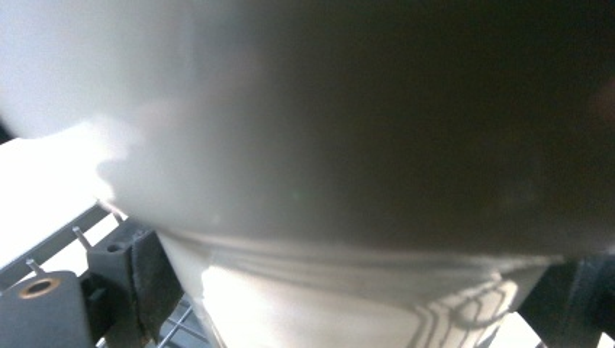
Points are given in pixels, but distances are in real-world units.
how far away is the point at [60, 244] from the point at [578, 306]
7.4in

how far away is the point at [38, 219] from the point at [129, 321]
12.4in

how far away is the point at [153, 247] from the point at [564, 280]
3.5in

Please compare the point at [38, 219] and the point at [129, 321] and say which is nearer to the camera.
the point at [129, 321]

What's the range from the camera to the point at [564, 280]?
2.6in

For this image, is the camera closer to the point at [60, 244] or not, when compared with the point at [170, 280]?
no

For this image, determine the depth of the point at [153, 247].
2.8in

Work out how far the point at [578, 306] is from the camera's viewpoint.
2.5in

